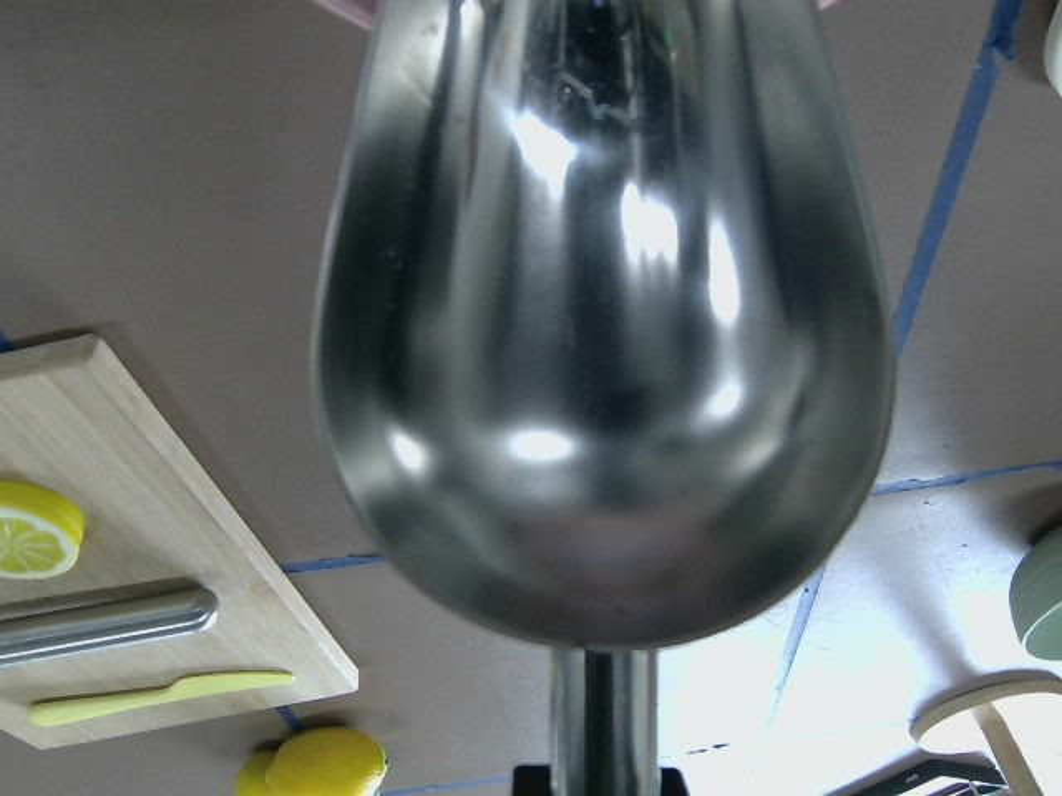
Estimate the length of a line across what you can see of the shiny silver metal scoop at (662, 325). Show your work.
Real size ≈ 8.6 cm
Edge pixels: (319, 325), (885, 325)
Size in the image = 885 − 319 = 566 px
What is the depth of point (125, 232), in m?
0.285
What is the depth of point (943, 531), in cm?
50.2
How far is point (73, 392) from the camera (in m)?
0.318
